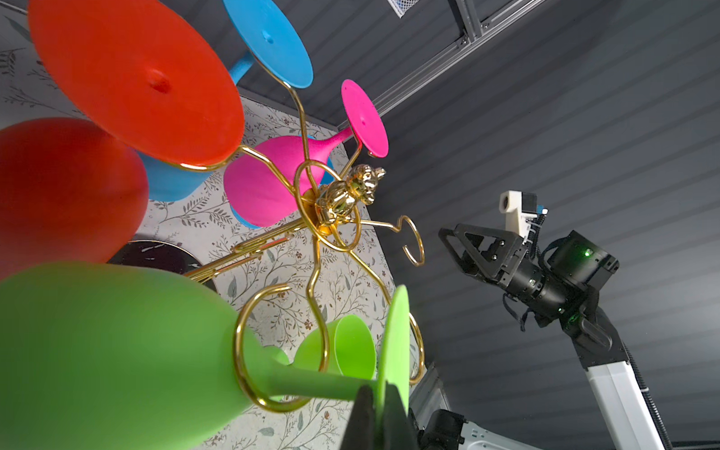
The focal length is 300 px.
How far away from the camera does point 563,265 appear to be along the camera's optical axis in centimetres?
42.6

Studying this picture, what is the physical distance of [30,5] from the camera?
0.10 m

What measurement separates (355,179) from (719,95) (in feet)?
2.72

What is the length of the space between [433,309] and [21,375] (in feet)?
2.87

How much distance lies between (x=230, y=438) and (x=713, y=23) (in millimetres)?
1076

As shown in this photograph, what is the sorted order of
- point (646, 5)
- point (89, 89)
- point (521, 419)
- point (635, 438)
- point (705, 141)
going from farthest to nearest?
point (521, 419) > point (646, 5) > point (705, 141) > point (635, 438) > point (89, 89)

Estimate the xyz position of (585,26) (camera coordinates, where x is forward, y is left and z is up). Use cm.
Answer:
(67.3, -52.0, 42.6)

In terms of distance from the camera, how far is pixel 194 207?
466mm

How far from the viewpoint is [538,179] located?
2.394ft

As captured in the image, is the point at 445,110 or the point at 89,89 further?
the point at 445,110

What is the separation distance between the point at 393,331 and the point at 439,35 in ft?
2.72

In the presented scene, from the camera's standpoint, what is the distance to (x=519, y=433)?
0.78 metres

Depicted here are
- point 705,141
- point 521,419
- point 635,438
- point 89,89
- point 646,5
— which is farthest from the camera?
point 521,419

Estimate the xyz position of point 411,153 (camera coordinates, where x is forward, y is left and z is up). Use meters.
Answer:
(0.902, -0.156, 0.200)

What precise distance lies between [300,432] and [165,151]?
0.47m

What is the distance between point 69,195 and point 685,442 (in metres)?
1.05

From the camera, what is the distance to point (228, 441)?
0.38 meters

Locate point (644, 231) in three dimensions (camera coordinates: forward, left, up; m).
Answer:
(0.628, -0.624, -0.014)

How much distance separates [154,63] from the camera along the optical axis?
0.13 metres

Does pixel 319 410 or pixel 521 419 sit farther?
pixel 521 419

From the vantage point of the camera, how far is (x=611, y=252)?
0.66m

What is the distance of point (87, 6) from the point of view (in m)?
0.12

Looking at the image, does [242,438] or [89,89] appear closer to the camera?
[89,89]
